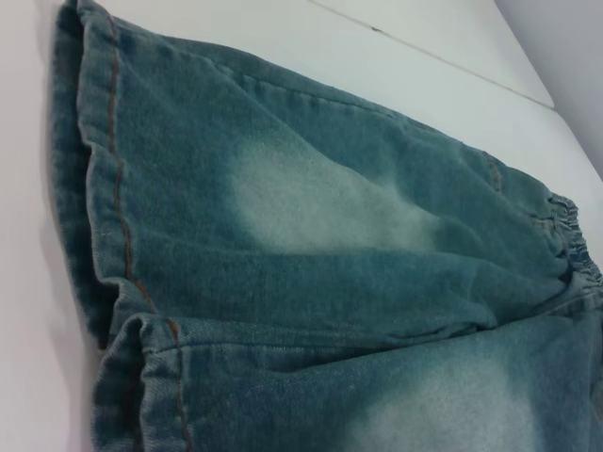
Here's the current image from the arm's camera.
<question>What's the camera depth reading for the spot at pixel 382,427?</question>
<answer>0.277 m.</answer>
<question>Straight-line distance, the spot at pixel 382,427 to the spot at pixel 371,121?</question>
<answer>0.228 m.</answer>
<question>Can you estimate how far the spot at pixel 106,72 is from the spot at pixel 87,31?</question>
<answer>0.020 m.</answer>
